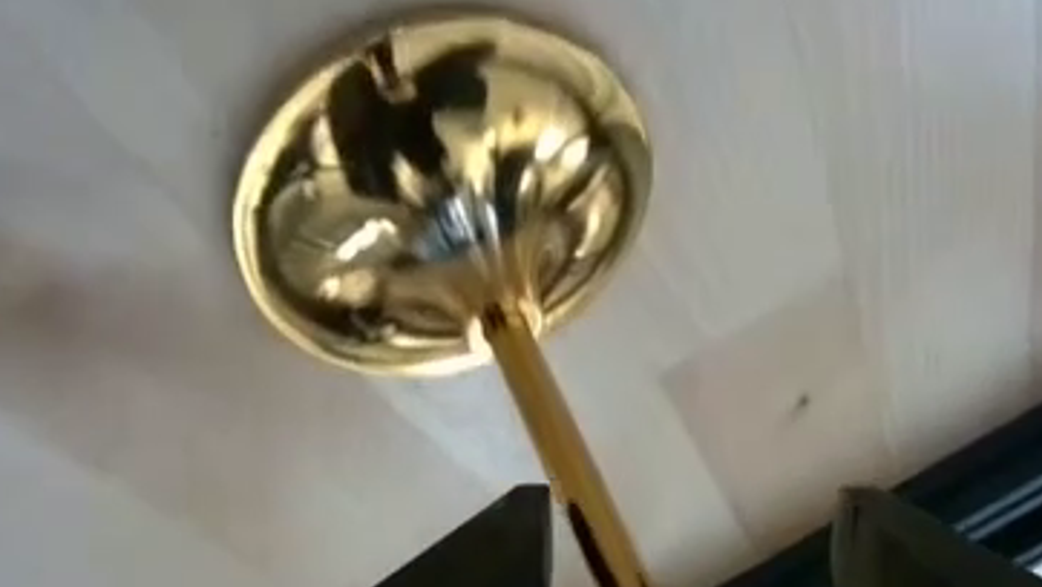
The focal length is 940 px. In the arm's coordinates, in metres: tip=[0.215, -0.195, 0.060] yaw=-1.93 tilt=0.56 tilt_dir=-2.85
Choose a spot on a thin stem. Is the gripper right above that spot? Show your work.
Thin stem: pixel (574, 484)
Spot straight below the gripper: (539, 247)
Offset right in the picture ≈ -0.007 m (measured in the arm's xy plane; from this camera angle, the point appears right of the landing spot)
Offset up in the picture ≈ -0.013 m
Picture right, in the arm's axes = (cos(yaw), sin(yaw)) = (cos(-1.93), sin(-1.93)) = (-0.352, -0.936)
Picture up, in the arm's axes = (-sin(yaw), cos(yaw)) = (0.936, -0.352)
Move = offset right × picture right + offset up × picture up = -0.007 × (-0.352, -0.936) + (-0.013) × (0.936, -0.352) = (-0.010, 0.011) m
New position = tip + move = (0.215, -0.195) + (-0.010, 0.011) = (0.205, -0.184) m
Distance to move = √((-0.010)² + 0.011²) = 0.015 m
Lined up (within 0.02 m)? 0.015 < 0.02, so yes
